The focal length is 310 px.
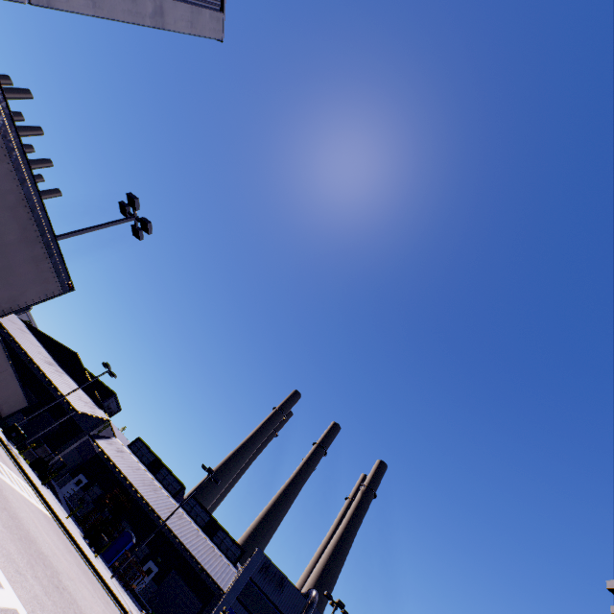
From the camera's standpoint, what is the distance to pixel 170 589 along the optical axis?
34938 millimetres

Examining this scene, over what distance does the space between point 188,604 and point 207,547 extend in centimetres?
533

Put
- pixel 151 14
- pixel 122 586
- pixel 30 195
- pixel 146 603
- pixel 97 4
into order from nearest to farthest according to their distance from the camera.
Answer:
pixel 30 195 < pixel 97 4 < pixel 151 14 < pixel 122 586 < pixel 146 603

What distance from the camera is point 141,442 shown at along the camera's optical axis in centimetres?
4719

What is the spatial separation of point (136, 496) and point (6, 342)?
2879cm

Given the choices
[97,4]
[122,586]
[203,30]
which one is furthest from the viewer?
[122,586]

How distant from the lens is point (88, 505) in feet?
125

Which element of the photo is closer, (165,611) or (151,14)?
(151,14)

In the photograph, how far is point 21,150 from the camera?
193 inches

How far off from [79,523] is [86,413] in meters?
11.3

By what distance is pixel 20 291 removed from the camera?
5953mm

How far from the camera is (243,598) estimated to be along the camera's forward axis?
30.6m

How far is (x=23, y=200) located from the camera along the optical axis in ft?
17.2

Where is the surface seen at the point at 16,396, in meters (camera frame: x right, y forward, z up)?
(-34.71, 36.72, -10.73)

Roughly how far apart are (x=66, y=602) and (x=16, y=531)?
3.18 m

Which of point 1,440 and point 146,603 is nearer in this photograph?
point 1,440

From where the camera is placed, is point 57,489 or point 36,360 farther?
point 36,360

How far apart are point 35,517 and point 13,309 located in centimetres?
1775

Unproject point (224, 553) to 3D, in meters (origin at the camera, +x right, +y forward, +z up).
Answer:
(-10.85, 40.62, -32.56)

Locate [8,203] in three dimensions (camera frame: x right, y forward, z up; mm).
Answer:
(-4951, 5086, 1709)

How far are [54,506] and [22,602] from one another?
22.2m

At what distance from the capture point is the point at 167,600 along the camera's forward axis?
34312 mm

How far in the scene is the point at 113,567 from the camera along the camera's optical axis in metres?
32.8
